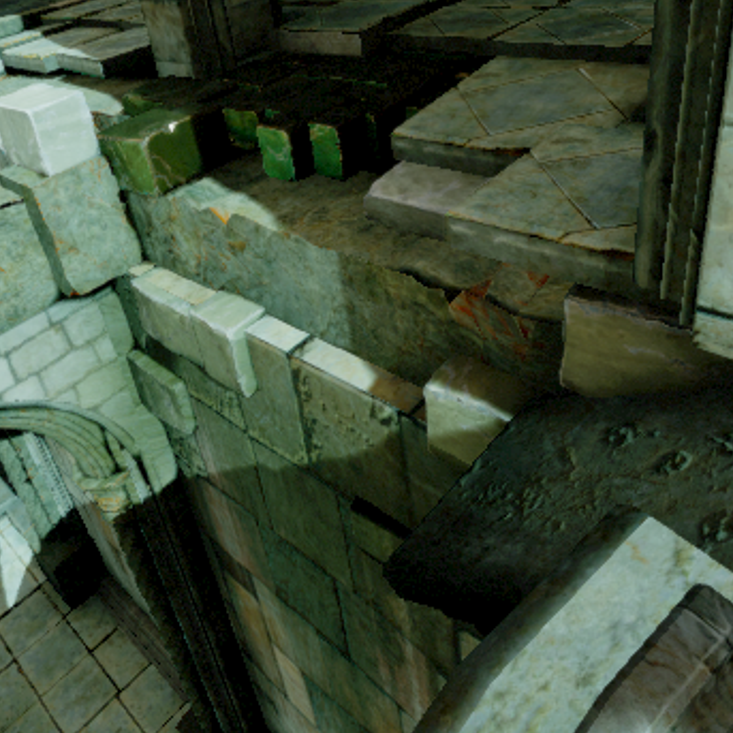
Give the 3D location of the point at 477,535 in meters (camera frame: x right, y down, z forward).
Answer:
(0.29, 0.44, 2.06)

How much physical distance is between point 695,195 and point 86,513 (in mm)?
9781

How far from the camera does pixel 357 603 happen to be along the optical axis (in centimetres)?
461

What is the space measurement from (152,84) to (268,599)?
163 inches

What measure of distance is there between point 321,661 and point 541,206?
4.47m

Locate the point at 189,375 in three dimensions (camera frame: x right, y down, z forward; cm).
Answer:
(-119, 5, 451)

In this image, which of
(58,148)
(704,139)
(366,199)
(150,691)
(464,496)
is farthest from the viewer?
(150,691)

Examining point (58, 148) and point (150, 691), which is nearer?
point (58, 148)

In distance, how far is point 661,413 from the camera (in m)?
2.13

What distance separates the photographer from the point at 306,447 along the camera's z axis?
12.9 feet

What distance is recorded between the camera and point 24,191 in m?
3.67

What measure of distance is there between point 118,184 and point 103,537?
7058 mm

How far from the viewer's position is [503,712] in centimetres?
127

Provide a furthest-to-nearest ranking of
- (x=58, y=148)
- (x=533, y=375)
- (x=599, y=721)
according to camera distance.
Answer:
(x=58, y=148)
(x=533, y=375)
(x=599, y=721)

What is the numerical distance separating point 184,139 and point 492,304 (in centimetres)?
215

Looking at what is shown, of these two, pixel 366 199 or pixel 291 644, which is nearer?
pixel 366 199

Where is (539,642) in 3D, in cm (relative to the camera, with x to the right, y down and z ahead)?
(29, 46, 135)

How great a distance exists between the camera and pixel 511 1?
4628 mm

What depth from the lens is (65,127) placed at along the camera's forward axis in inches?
142

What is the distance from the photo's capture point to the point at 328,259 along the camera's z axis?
310 cm

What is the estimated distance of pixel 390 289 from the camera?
116 inches

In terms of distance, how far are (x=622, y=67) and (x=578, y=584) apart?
262 cm

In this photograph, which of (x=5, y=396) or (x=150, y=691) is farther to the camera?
(x=150, y=691)
